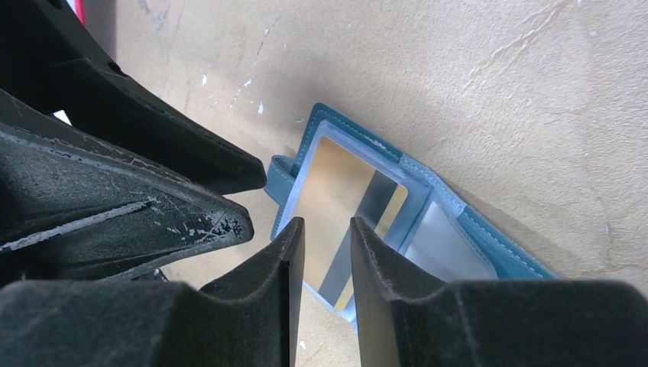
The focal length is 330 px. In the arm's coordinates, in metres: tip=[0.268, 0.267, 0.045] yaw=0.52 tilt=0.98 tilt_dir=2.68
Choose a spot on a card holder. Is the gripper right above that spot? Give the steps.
Card holder: pixel (349, 177)
Spot straight below the gripper: (326, 223)
Gap right in the picture ≈ -0.003 m
Gap up in the picture ≈ 0.019 m
Picture right, in the arm's axes = (cos(yaw), sin(yaw)) = (cos(0.52), sin(0.52)) = (0.868, 0.497)
Picture up, in the arm's axes = (-sin(yaw), cos(yaw)) = (-0.497, 0.868)
Move = gap right * picture right + gap up * picture up = -0.003 * (0.868, 0.497) + 0.019 * (-0.497, 0.868) = (-0.012, 0.015) m
Goal = tip + move = (0.268, 0.267) + (-0.012, 0.015) = (0.256, 0.282) m
Distance to move = sqrt((-0.012)^2 + 0.015^2) = 0.019 m
Lined up (within 0.02 m)? 0.019 < 0.02, so yes
